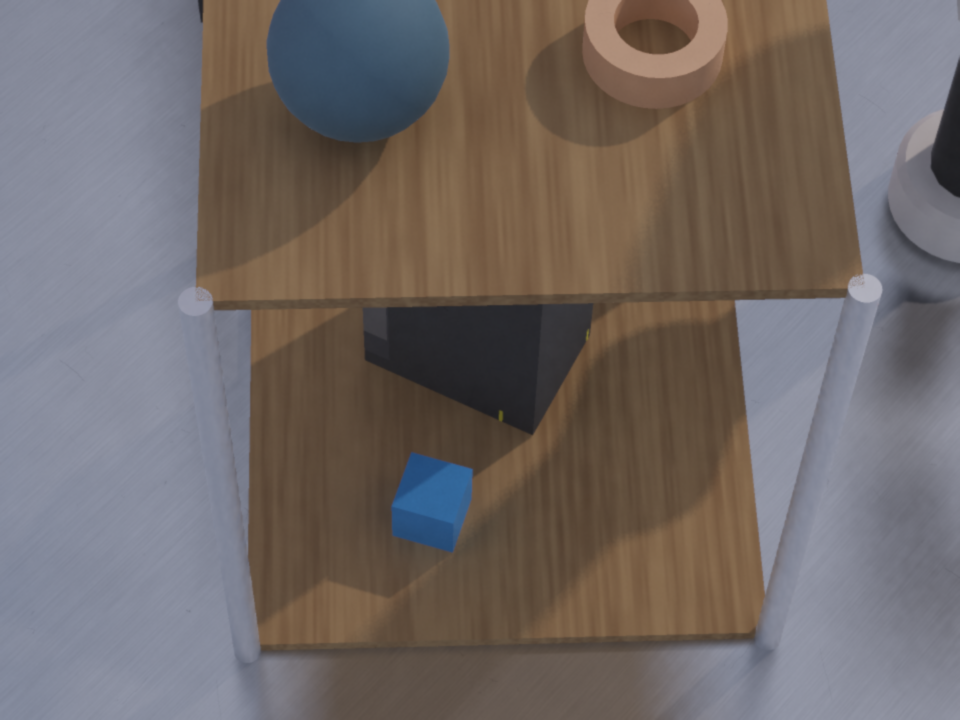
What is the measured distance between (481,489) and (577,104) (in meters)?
0.298

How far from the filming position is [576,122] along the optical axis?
3.086ft

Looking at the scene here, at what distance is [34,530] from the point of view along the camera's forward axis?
1.187 meters

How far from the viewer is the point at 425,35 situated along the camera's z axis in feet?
2.928

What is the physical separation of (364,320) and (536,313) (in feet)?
0.374

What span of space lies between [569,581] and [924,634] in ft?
0.548

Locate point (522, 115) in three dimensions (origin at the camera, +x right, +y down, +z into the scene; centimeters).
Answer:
(1.6, -9.2, 94.2)

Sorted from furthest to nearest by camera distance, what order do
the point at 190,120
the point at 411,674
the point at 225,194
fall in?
1. the point at 190,120
2. the point at 411,674
3. the point at 225,194

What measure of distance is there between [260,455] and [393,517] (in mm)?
80

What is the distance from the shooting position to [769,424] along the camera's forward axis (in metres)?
1.224

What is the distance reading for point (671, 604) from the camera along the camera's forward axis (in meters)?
1.166

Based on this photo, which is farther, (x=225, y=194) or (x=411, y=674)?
(x=411, y=674)

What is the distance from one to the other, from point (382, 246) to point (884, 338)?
41.6 centimetres

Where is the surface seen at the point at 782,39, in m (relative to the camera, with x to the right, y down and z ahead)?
(0.116, -0.123, 0.963)

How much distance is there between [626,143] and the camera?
0.936 metres

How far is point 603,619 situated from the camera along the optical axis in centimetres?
116.2

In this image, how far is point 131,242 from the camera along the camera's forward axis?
127.2cm

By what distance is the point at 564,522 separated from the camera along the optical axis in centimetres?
118.7

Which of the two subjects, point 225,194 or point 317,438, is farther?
point 317,438

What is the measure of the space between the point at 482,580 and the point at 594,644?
0.197 ft

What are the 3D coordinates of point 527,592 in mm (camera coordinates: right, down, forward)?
(22, 108, 1168)

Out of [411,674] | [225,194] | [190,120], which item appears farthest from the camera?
[190,120]
